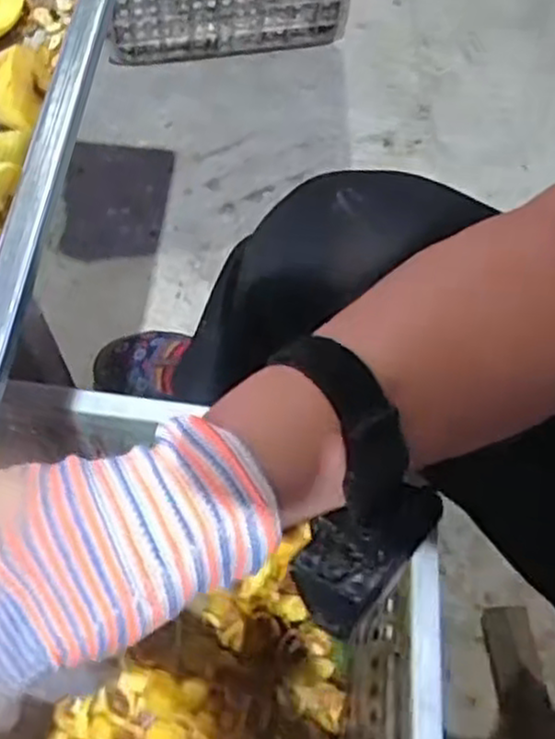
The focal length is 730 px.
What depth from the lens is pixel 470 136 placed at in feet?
3.341

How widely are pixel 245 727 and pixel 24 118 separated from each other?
1.727ft

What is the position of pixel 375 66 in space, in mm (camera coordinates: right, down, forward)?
(139, -430, 1010)

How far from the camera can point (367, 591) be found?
30.5 centimetres

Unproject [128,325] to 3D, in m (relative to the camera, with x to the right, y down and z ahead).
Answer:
(-0.181, -0.054, 0.874)

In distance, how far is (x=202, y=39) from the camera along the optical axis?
0.989 metres

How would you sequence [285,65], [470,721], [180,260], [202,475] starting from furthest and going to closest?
1. [285,65]
2. [180,260]
3. [470,721]
4. [202,475]

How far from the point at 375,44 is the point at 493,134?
20.7 cm

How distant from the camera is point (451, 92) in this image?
1025mm

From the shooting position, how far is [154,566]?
9.44 inches

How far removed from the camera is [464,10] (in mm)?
1117

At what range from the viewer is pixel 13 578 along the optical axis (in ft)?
0.750

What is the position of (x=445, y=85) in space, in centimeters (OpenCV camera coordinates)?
(23.5, -40.4, 102.6)

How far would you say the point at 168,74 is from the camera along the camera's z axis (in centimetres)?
99.9

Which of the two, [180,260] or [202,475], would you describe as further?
[180,260]

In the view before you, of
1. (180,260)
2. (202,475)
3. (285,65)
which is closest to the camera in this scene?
(202,475)

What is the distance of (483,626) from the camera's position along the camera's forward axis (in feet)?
2.567

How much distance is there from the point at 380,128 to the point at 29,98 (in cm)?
66.6

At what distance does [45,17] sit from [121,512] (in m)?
0.426

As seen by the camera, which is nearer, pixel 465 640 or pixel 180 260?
pixel 465 640

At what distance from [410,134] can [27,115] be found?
0.694 meters

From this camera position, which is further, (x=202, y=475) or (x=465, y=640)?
(x=465, y=640)

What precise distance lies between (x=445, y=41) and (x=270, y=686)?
2.939ft
